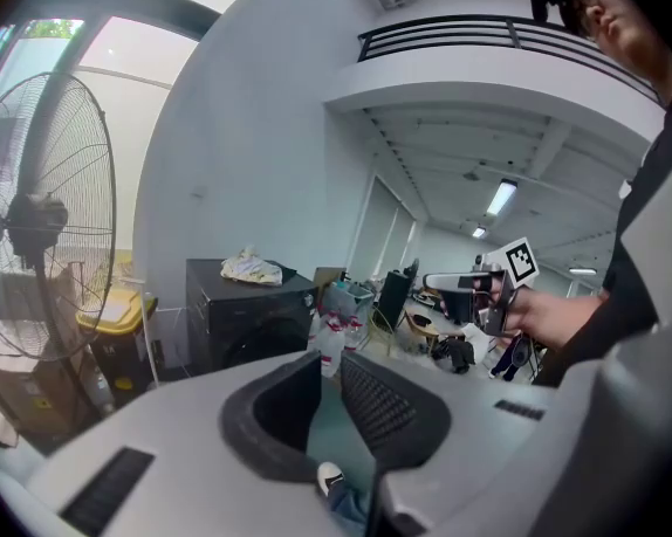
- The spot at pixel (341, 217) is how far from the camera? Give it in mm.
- 2160 mm
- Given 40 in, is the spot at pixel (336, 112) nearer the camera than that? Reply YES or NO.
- NO
